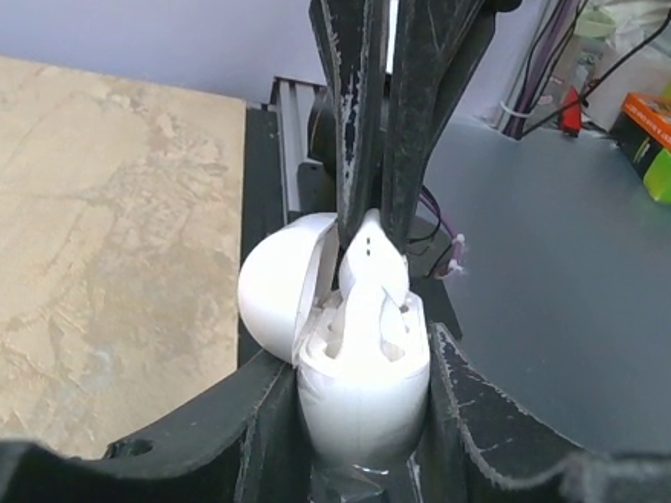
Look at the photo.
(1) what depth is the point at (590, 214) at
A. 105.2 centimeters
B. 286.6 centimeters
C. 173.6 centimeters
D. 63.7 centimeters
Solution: D
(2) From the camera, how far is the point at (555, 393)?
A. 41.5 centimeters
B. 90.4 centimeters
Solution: A
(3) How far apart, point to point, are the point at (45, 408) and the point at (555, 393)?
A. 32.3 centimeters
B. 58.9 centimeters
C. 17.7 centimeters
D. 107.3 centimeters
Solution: A
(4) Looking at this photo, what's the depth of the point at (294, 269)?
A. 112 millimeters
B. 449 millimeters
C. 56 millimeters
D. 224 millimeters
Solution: A
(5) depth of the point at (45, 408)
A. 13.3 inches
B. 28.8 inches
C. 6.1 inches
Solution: A
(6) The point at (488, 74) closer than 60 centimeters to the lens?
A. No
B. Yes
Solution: A
